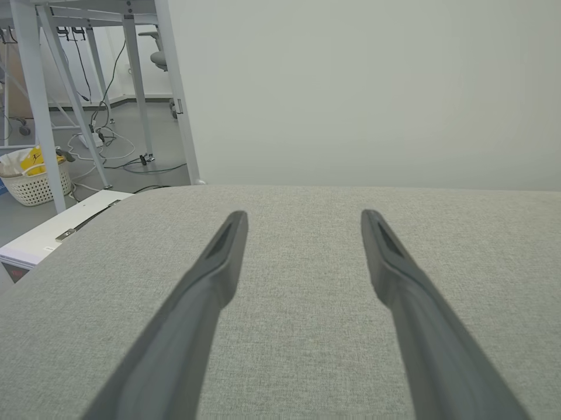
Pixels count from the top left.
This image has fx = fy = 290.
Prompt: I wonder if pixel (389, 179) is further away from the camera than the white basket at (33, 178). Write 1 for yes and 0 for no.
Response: 0

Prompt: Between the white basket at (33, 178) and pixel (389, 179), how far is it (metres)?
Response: 1.431 metres

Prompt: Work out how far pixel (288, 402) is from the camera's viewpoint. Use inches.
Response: 7.8 inches

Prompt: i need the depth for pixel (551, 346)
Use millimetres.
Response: 210 millimetres

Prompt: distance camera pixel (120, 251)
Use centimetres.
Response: 35.3 centimetres

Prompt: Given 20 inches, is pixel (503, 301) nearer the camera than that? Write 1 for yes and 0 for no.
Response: 1

